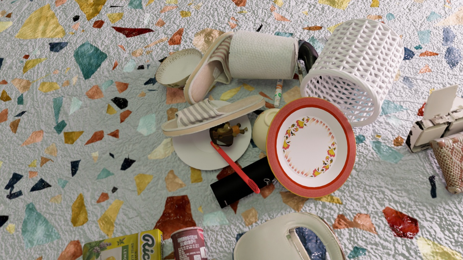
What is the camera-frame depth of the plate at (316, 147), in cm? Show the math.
Opposite edges: (312, 96), (312, 198)
Real span parallel to the image plane ≈ 23.3 cm
Span in the image = 198 - 96 = 102 px
Focal length ≈ 330 px
Distance from the camera = focal length × real span / span in the image = 330 × 23.3 / 102 = 75.4 cm
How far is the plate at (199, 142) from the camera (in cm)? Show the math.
Opposite edges: (176, 153), (251, 130)
Real span parallel to the image plane ≈ 20.8 cm
Span in the image = √((251 - 176)² + (153 - 130)²) = 78 px
Distance from the camera = focal length × real span / span in the image = 330 × 20.8 / 78 = 88.0 cm
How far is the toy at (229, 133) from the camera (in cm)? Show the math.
Opposite edges: (211, 141), (247, 127)
Real span parallel to the image plane ≈ 9.5 cm
Span in the image = √((247 - 211)² + (141 - 127)²) = 39 px
Distance from the camera = focal length × real span / span in the image = 330 × 9.5 / 39 = 80.4 cm
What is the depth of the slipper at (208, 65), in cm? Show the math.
Opposite edges: (234, 33), (187, 102)
Real span parallel to the image plane ≈ 23.0 cm
Span in the image = √((234 - 187)² + (102 - 33)²) = 83 px
Distance from the camera = focal length × real span / span in the image = 330 × 23.0 / 83 = 91.4 cm
